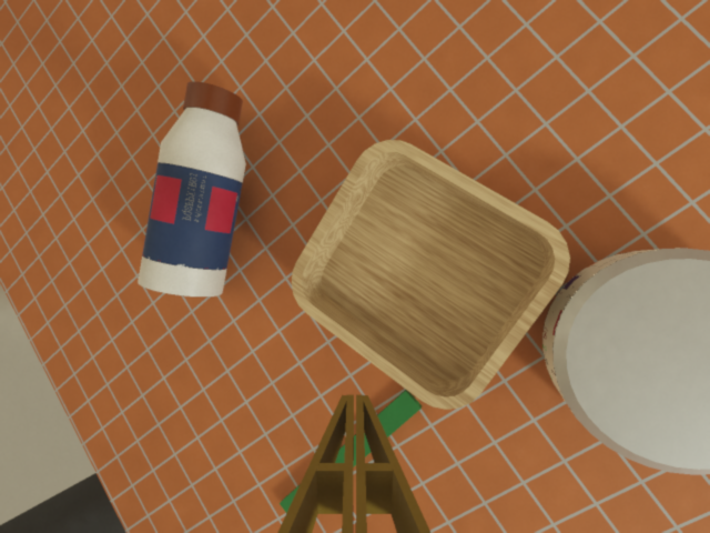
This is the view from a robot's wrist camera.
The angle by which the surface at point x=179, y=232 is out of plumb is 65°.
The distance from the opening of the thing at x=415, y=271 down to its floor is 2.6 centimeters.
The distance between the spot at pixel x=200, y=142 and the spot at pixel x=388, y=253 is 11.3 centimeters.
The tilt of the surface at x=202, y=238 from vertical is 35°.
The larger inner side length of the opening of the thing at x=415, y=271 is 9.4 centimeters.
